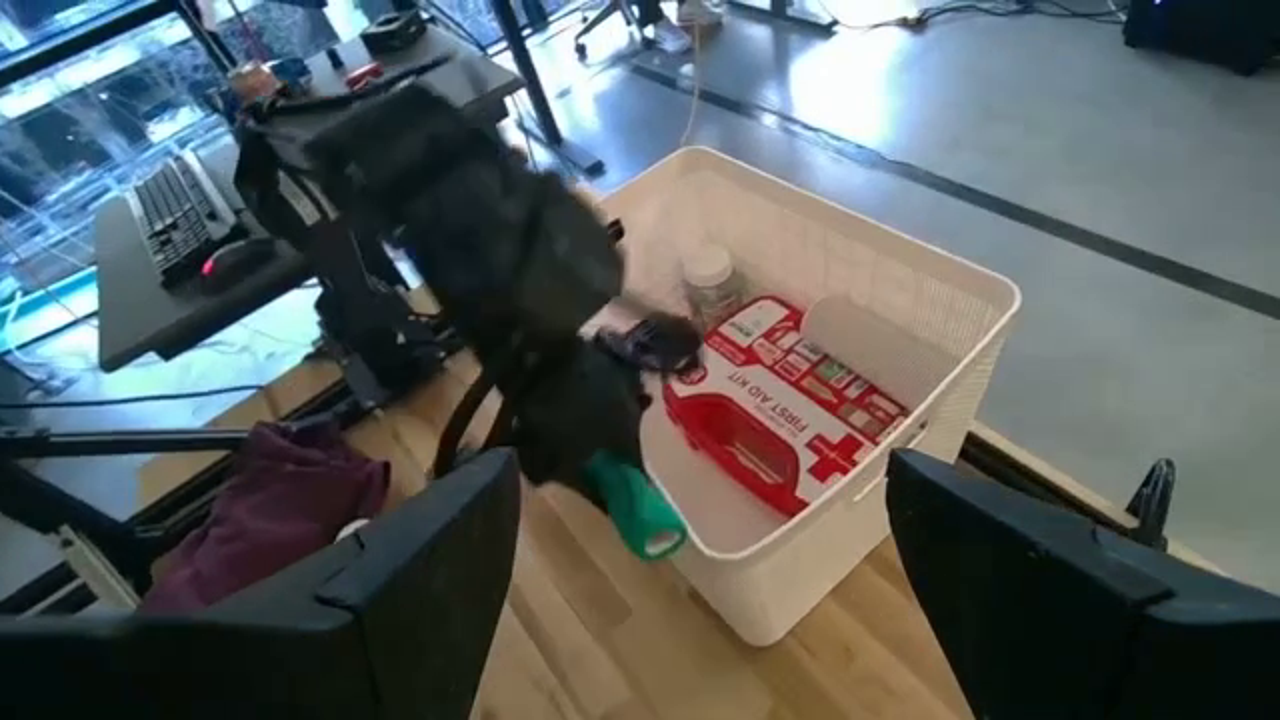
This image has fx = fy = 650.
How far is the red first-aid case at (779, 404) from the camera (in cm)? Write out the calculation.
Actual size ~ 14.5 cm
Edge pixels: (722, 467), (825, 355)
Apparent size = sqrt((825 - 722)**2 + (467 - 355)**2) = 152 px
Distance from the camera = focal length * actual size / apparent size = 650 * 14.5 / 152 = 62.0 cm
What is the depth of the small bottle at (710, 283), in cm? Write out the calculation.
Actual size ~ 6.1 cm
Edge pixels: (686, 295), (737, 272)
Apparent size = sqrt((737 - 686)**2 + (295 - 272)**2) = 56 px
Distance from the camera = focal length * actual size / apparent size = 650 * 6.1 / 56 = 70.8 cm
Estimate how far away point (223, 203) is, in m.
1.135
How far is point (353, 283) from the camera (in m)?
0.691
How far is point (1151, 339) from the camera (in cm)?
161.6
